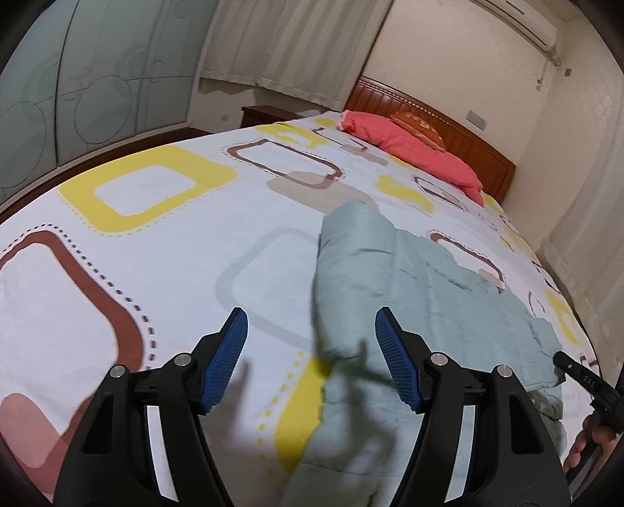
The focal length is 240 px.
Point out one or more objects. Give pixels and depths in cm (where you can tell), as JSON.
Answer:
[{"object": "wide bed", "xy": [163, 249], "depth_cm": 20.8}, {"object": "air conditioner", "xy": [518, 19]}]

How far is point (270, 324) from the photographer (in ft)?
0.637

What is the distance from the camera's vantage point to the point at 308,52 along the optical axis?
1.273 metres

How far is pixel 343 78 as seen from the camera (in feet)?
4.313

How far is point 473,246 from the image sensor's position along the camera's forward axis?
0.520 meters

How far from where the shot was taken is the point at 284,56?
1.289 metres

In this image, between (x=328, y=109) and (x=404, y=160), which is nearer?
(x=404, y=160)

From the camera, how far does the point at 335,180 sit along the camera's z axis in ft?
1.646

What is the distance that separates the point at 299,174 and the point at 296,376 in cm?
39.7

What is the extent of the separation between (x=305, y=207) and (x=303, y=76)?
1.585 m

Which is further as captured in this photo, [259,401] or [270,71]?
[270,71]

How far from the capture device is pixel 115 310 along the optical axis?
0.469 feet

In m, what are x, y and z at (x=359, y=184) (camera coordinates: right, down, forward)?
(0.109, -0.160, 0.539)

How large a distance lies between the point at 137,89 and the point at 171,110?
0.493m

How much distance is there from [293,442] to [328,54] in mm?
1924

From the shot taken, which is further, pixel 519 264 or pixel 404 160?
pixel 404 160

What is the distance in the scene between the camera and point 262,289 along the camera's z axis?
0.219m

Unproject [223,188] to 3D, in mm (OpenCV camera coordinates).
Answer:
(-131, -95, 329)
